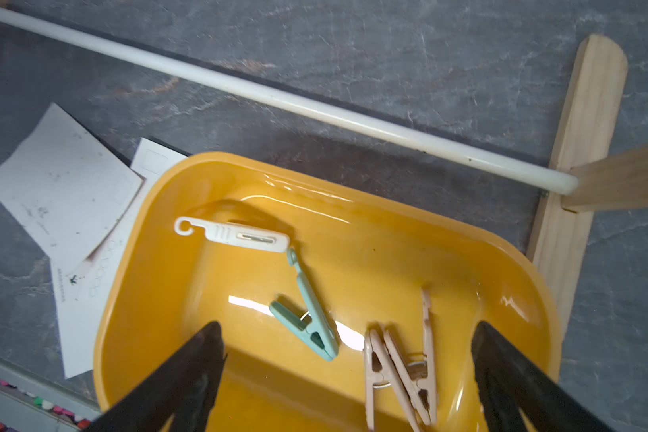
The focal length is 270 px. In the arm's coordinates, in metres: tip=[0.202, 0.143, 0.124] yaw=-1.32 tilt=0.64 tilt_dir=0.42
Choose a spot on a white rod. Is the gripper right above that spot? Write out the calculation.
White rod: at (561, 182)
Spot straight below the gripper: (363, 284)
Offset right in the picture ≈ 0.134 m
Offset up in the picture ≈ 0.068 m
Picture right, in the arm's axes = (cos(yaw), sin(yaw)) = (cos(-1.32), sin(-1.32)) = (0.248, -0.969)
Picture up, in the arm's axes = (-sin(yaw), cos(yaw)) = (0.969, 0.248)
Move = offset right × picture right + offset up × picture up = 0.134 × (0.248, -0.969) + 0.068 × (0.969, 0.248) = (0.099, -0.113) m
New position = tip + move = (0.202, 0.143) + (0.099, -0.113) = (0.301, 0.030) m
Distance to move = √(0.099² + (-0.113)²) = 0.150 m
Lined up (within 0.02 m)? 0.150 ≥ 0.02, so no
